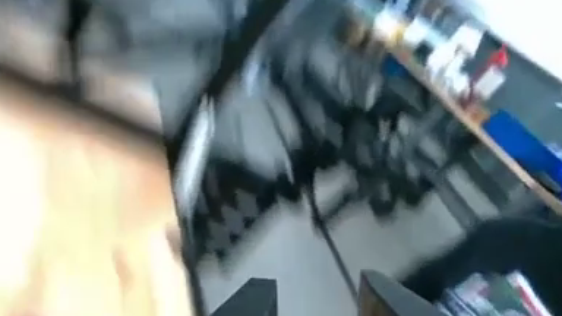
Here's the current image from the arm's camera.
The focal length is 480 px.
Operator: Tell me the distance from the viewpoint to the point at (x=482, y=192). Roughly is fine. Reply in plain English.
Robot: It's about 3.1 metres away.
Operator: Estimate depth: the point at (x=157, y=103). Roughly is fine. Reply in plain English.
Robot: Roughly 0.8 metres from the viewpoint.
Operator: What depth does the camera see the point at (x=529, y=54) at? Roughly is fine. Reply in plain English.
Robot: Approximately 3.2 metres.
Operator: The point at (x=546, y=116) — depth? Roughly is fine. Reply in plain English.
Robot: It's roughly 3.1 metres from the lens.
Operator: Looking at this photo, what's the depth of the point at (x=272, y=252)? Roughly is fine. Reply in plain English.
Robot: It's roughly 2.3 metres from the lens.
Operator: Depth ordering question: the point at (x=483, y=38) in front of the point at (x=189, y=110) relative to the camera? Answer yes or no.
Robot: No
